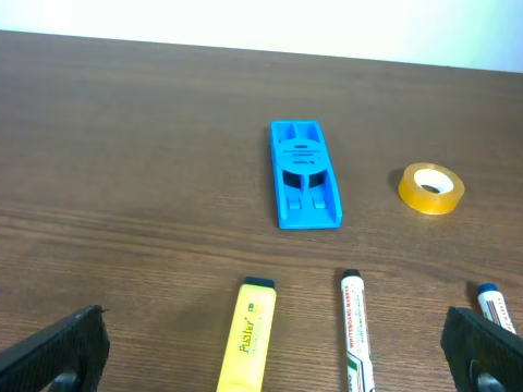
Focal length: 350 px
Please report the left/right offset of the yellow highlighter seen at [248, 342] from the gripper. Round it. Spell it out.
Left two centimetres
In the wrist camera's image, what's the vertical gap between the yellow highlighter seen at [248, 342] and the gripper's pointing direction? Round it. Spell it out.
Down ten centimetres
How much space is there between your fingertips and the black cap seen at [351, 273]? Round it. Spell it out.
Eighteen centimetres
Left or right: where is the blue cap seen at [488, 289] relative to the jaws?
Right
